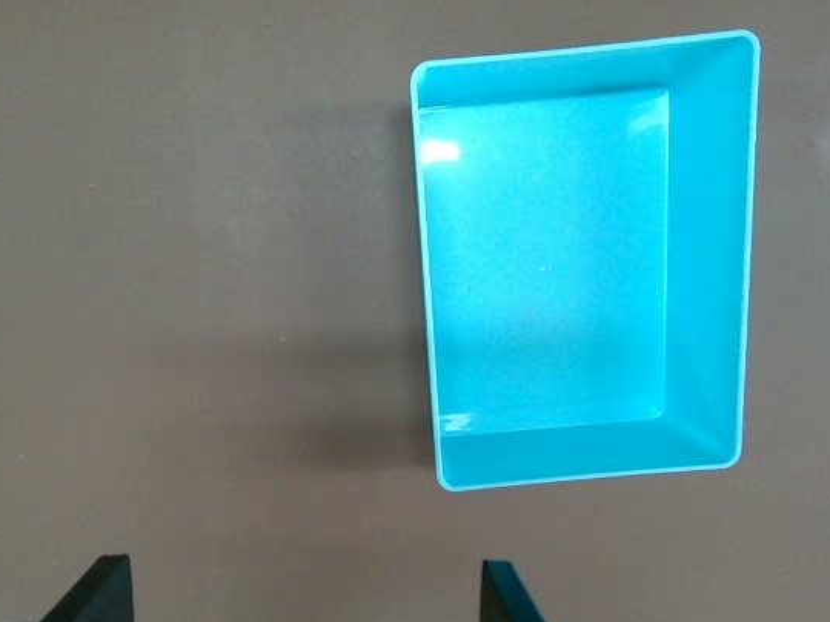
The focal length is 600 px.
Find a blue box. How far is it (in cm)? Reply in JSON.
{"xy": [584, 175], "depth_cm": 51.6}
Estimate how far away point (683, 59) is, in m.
0.43
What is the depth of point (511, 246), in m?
0.53
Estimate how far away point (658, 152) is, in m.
0.51
